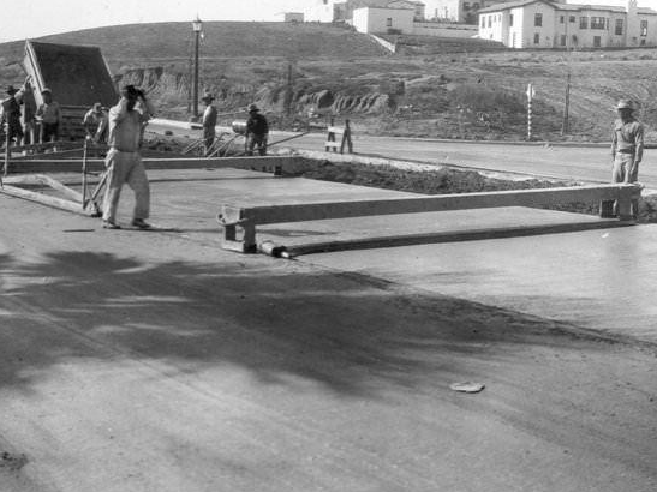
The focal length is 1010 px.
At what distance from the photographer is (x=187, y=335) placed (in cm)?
714

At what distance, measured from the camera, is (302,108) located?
57580 millimetres

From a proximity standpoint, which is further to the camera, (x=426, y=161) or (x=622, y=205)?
(x=426, y=161)

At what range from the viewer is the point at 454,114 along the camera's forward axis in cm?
4965

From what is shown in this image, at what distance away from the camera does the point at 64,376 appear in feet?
19.9

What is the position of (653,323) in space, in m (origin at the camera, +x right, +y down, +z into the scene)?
(2.50, 0.59, 7.95)

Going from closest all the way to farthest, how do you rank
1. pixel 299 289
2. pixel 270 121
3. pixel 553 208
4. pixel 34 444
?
pixel 34 444 → pixel 299 289 → pixel 553 208 → pixel 270 121

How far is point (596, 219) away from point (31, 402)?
396 inches

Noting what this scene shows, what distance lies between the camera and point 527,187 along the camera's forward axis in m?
18.6

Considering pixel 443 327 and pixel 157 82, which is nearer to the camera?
pixel 443 327

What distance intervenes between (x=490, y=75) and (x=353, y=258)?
51.6 metres

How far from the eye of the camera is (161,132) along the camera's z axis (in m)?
37.3

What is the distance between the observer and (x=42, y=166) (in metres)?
17.1

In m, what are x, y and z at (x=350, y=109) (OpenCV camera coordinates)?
(1.17, -7.35, 54.45)

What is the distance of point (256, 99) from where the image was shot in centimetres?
6245

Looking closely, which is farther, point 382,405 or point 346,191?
point 346,191

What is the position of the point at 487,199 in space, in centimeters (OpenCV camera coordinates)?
(193, -57, 1246)

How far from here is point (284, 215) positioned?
10.9 meters

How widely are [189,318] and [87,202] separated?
21.4ft

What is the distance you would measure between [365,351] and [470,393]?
107cm

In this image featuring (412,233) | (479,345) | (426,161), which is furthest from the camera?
(426,161)

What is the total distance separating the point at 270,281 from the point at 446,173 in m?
11.4

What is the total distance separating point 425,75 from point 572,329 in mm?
52355
